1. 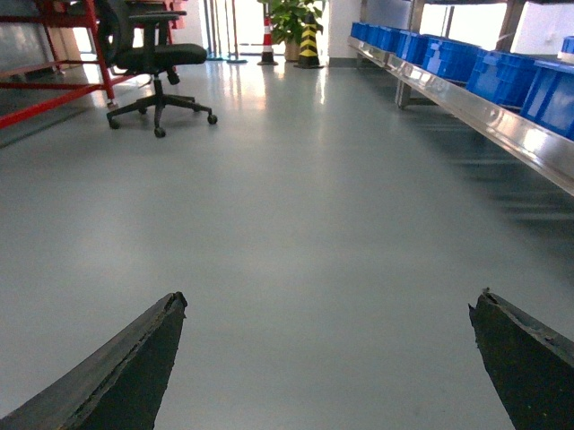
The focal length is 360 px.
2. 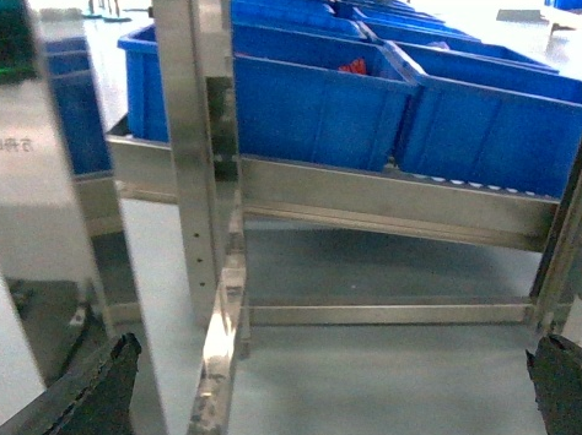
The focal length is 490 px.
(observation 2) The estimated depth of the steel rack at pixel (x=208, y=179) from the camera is 74.9 cm.
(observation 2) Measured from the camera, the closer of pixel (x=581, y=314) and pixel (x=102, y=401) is pixel (x=102, y=401).
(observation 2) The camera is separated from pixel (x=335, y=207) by 86.1 cm.
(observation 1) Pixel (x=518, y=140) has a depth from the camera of 104.1 cm.
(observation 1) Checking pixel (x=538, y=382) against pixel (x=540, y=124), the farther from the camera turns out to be pixel (x=540, y=124).
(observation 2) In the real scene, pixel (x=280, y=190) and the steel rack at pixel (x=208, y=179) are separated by 14.2 cm, point to point.
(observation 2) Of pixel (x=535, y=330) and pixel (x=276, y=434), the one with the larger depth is pixel (x=535, y=330).
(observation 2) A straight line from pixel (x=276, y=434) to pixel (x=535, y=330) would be 56.4 cm long.
